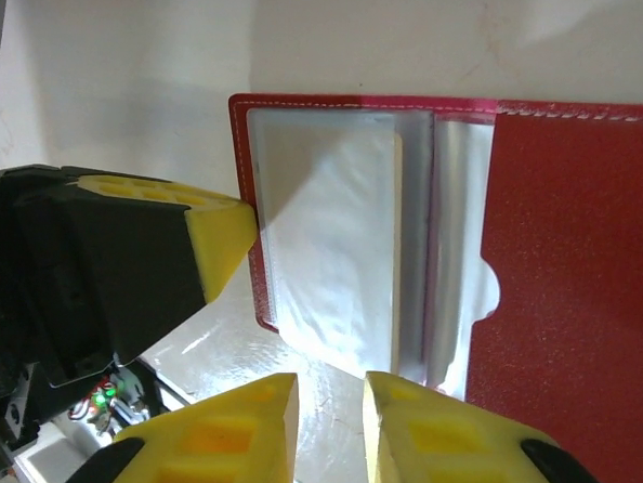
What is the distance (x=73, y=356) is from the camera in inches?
5.42

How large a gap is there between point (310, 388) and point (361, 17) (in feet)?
0.521

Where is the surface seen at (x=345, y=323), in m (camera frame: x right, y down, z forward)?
(0.009, 0.029, 0.153)

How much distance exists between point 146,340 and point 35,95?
24.7cm

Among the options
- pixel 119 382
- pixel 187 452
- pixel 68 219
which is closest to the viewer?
pixel 187 452

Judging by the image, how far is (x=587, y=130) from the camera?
9.0 centimetres

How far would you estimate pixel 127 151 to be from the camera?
9.35 inches

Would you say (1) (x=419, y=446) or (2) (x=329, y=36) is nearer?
(1) (x=419, y=446)

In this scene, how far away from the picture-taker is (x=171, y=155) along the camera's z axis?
21.0 cm

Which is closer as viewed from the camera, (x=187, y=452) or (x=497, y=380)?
(x=187, y=452)

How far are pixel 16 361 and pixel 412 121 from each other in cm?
12.5

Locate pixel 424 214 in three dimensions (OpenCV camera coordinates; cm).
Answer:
(3.0, -0.8, 12.3)

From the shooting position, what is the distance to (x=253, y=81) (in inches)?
6.19

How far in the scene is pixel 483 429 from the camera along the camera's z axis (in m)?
0.066

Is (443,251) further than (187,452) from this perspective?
Yes

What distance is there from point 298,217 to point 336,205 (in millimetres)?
19

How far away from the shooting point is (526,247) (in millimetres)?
108

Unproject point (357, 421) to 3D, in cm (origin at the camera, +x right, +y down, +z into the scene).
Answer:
(1.6, 8.1, 19.0)

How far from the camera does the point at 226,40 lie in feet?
0.521

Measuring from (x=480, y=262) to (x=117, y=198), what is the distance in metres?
0.108

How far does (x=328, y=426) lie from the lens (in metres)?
0.205

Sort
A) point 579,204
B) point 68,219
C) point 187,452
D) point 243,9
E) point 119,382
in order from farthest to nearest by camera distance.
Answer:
point 119,382 → point 243,9 → point 68,219 → point 579,204 → point 187,452

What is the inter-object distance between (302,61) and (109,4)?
0.122m
